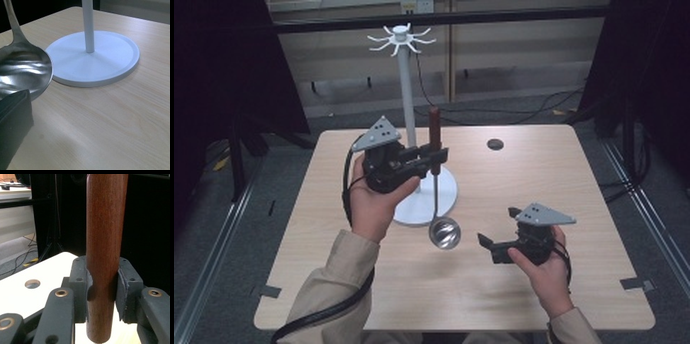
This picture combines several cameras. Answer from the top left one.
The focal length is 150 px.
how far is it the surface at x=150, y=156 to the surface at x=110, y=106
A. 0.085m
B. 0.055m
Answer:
A
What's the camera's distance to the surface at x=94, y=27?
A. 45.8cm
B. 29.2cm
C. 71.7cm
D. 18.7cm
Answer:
A
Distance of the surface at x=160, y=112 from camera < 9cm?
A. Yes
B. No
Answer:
B
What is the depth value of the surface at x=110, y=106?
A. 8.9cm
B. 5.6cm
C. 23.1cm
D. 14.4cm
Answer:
C
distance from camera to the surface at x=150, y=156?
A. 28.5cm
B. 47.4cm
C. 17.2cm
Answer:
C
